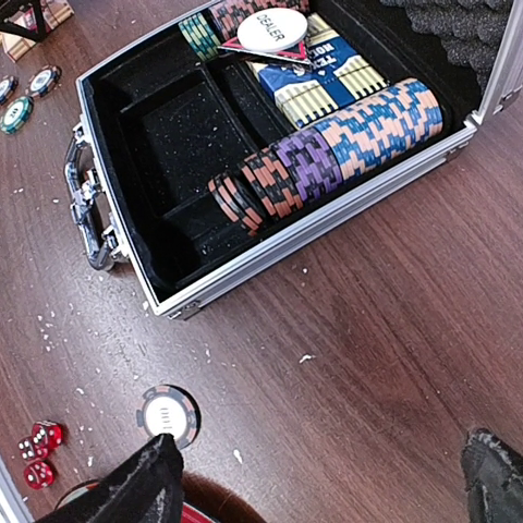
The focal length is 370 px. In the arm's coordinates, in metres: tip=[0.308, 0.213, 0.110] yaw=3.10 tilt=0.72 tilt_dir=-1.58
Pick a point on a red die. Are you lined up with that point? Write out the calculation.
Red die: pixel (39, 476)
Spot straight below the gripper: (327, 415)
Gap right in the image ≈ -0.191 m
Gap up in the image ≈ -0.061 m
Image right, in the arm's axes = (cos(yaw), sin(yaw)) = (cos(3.10), sin(3.10)) = (-0.999, 0.042)
Image up, in the arm's axes = (-sin(yaw), cos(yaw)) = (-0.042, -0.999)
Move = gap right · image right + gap up · image up = -0.191 · (-0.999, 0.042) + (-0.061) · (-0.042, -0.999) = (0.193, 0.053) m
New position = tip + move = (0.308, 0.213) + (0.193, 0.053) = (0.501, 0.266) m
Length of the move = √(0.193² + 0.053²) = 0.200 m
Lined up (within 0.02 m)? 0.200 ≥ 0.02, so no
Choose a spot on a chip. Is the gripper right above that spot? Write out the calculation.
Chip: pixel (170, 411)
Spot straight below the gripper: (327, 415)
Gap right in the image ≈ -0.090 m
Gap up in the image ≈ -0.001 m
Image right, in the arm's axes = (cos(yaw), sin(yaw)) = (cos(3.10), sin(3.10)) = (-0.999, 0.042)
Image up, in the arm's axes = (-sin(yaw), cos(yaw)) = (-0.042, -0.999)
Move = gap right · image right + gap up · image up = -0.090 · (-0.999, 0.042) + (-0.001) · (-0.042, -0.999) = (0.090, -0.003) m
New position = tip + move = (0.308, 0.213) + (0.090, -0.003) = (0.398, 0.210) m
Length of the move = √(0.090² + (-0.003)²) = 0.090 m
Lined up (within 0.02 m)? 0.090 ≥ 0.02, so no
